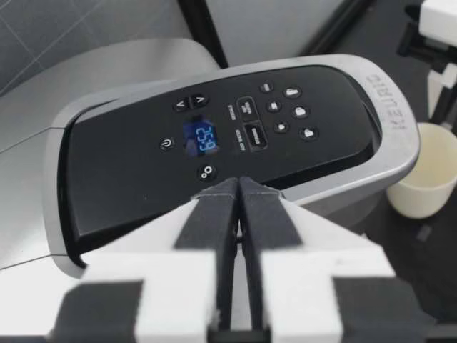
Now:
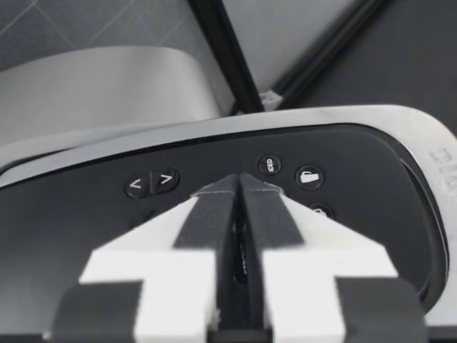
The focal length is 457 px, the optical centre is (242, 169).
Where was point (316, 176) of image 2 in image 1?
[296, 90]
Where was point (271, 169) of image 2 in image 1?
[268, 89]
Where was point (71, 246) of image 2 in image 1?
[139, 144]
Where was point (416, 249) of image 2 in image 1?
[361, 124]
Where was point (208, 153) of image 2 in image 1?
[225, 84]
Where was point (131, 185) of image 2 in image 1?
[178, 105]
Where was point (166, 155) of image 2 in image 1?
[198, 88]
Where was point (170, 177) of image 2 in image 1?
[202, 98]
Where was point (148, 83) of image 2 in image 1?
[177, 58]
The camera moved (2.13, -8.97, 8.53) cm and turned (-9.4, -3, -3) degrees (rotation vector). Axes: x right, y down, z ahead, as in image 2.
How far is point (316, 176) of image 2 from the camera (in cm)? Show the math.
Same point in image 1: (296, 90)
Lens distortion: small
Without the rotation = (296, 90) rotated by (9.4, 3, 3) degrees = (330, 13)
Parallax in y = 13 − 176 = -163 px
Pixels from centre = 13 − 169 = -156 px
Depth = (focal length × move down − pixels from centre × move ahead) ÷ parallax = (457 × (-8.97) − (-156) × 8.53) ÷ (-163) = (-4099.29 − (-1330.68)) ÷ (-163) = -2768.61 ÷ (-163) = 17.0 cm
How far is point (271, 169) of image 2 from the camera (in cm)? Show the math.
Same point in image 1: (268, 89)
Lens distortion: small
Without the rotation = (268, 89) rotated by (9.4, 3, 3) degrees = (300, 10)
Parallax in y = 10 − 169 = -159 px
Pixels from centre = 10 − 169 = -159 px
Depth = (focal length × move down − pixels from centre × move ahead) ÷ parallax = (457 × (-8.97) − (-159) × 8.53) ÷ (-159) = (-4099.29 − (-1356.27)) ÷ (-159) = -2743.02 ÷ (-159) = 17.3 cm
